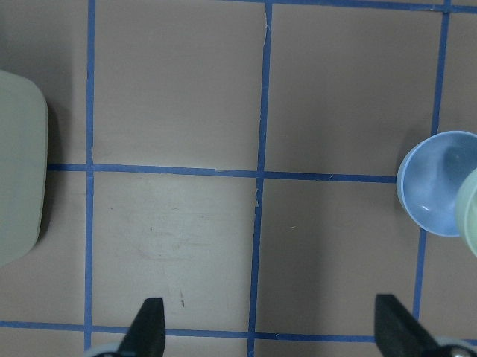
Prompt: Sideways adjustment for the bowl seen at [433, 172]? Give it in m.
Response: Right 0.256m

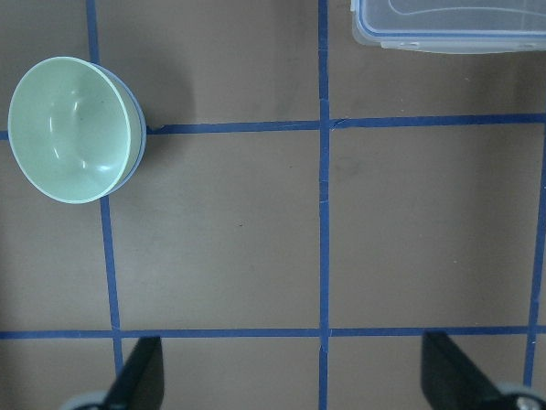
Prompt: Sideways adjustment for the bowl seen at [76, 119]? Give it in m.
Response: Left 0.209m

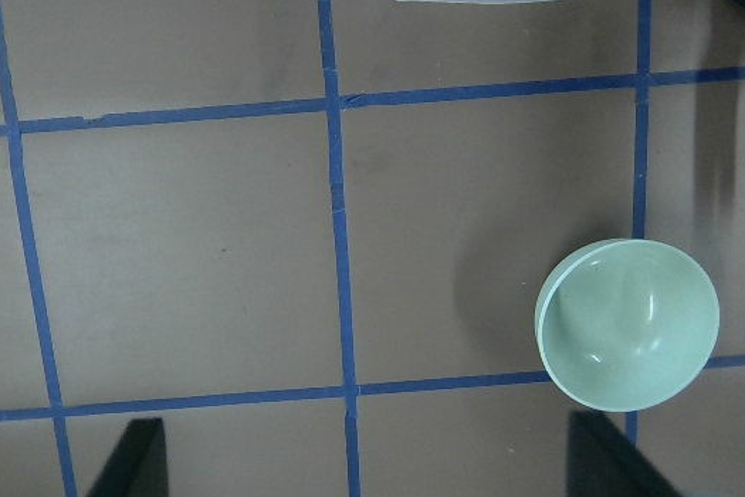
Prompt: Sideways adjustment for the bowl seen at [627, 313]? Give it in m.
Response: Right 0.241m

